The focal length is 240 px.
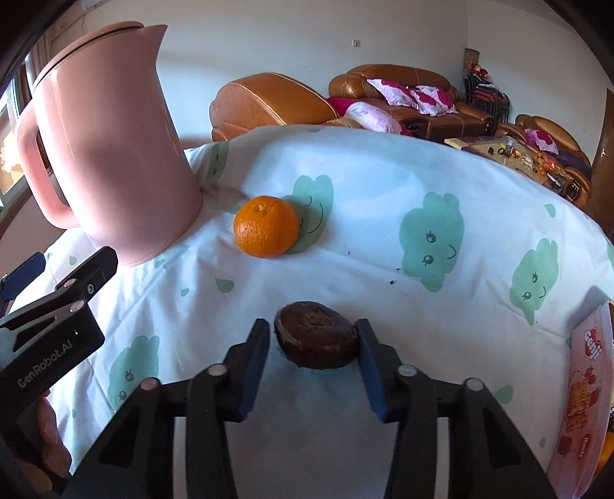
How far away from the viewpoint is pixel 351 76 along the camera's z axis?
175.3 centimetres

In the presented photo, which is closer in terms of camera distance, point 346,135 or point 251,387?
point 251,387

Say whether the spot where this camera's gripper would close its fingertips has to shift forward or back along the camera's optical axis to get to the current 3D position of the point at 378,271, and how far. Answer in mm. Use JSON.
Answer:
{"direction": "forward", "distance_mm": 25}

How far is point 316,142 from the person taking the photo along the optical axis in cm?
16.9

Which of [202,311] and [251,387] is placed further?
[202,311]

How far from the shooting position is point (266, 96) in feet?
2.665

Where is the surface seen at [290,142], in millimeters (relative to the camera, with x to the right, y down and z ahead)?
(-16, -101, 176)

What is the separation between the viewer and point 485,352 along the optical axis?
105mm

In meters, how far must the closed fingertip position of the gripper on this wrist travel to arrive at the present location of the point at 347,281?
0.041

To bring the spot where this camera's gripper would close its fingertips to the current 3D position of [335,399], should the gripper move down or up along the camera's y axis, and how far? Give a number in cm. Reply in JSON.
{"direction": "down", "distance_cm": 3.1}

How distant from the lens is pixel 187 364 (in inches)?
4.49

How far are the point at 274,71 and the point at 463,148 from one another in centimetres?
171.4

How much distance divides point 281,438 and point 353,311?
8.2cm

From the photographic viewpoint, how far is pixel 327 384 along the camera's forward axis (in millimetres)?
110

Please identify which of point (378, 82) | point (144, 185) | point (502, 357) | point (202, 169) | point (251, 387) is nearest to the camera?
point (251, 387)

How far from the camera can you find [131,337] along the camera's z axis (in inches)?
4.91

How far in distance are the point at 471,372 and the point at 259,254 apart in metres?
0.156

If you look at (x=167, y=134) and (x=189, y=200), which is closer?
(x=167, y=134)

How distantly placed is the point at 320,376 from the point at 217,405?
0.065 m

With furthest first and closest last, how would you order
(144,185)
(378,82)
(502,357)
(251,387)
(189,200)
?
(378,82) > (189,200) > (144,185) > (502,357) > (251,387)

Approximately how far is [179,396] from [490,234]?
0.614 ft

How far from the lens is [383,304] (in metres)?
0.138

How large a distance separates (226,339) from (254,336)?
0.038 m

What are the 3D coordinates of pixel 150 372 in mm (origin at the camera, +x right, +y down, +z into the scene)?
(-99, 67, 110)

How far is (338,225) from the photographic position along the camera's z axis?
16.9cm

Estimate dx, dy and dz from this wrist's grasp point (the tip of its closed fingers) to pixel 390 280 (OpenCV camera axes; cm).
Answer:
(5.2, -2.6, 2.0)

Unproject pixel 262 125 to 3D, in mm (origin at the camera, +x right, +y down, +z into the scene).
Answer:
(-211, -618, 906)
